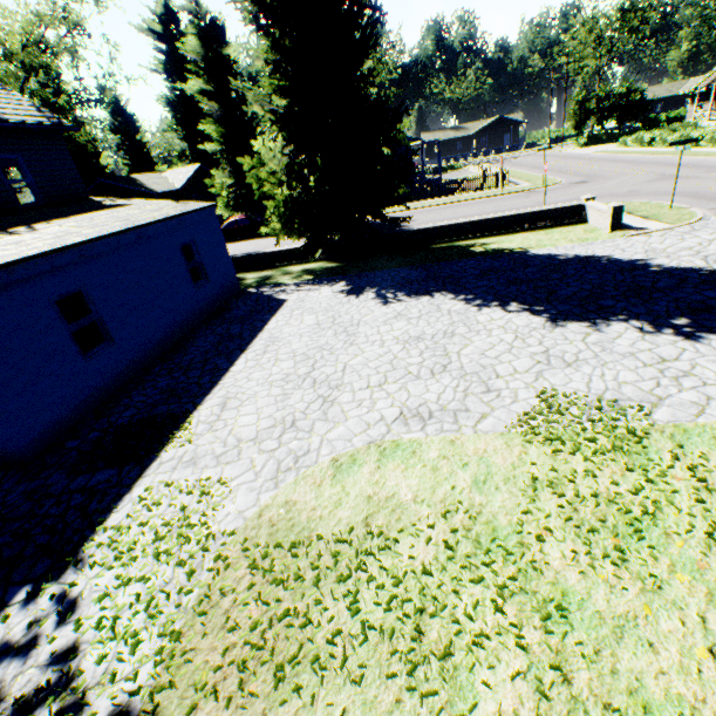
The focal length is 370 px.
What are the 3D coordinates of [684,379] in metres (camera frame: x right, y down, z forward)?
(5.36, 0.34, 6.05)

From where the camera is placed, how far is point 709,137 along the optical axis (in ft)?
93.8

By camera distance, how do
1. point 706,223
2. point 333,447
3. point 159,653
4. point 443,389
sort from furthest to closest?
point 706,223
point 443,389
point 333,447
point 159,653

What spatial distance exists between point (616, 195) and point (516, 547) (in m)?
22.4

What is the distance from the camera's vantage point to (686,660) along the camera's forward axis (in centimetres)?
307

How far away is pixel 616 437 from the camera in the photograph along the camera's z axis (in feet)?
17.1

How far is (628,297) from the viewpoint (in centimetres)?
899

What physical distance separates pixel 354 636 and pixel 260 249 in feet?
77.3

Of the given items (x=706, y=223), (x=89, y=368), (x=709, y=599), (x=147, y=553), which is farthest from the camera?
(x=706, y=223)

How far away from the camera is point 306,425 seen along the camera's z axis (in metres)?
6.80

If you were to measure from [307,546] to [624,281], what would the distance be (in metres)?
10.2

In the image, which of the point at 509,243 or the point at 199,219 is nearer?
the point at 199,219

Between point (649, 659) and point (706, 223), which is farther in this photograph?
point (706, 223)

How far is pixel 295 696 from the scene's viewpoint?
337cm

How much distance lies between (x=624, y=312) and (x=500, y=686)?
8050mm

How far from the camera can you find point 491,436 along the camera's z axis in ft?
18.8

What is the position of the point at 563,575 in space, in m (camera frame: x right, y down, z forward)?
(2.09, 2.21, 3.81)

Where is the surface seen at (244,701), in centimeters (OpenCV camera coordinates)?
(-101, 306, 341)

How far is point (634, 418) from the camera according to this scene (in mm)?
5494

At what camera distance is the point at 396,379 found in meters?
7.63

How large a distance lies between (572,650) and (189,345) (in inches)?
436

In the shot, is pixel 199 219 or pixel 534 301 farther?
pixel 199 219

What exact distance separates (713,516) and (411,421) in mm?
3818
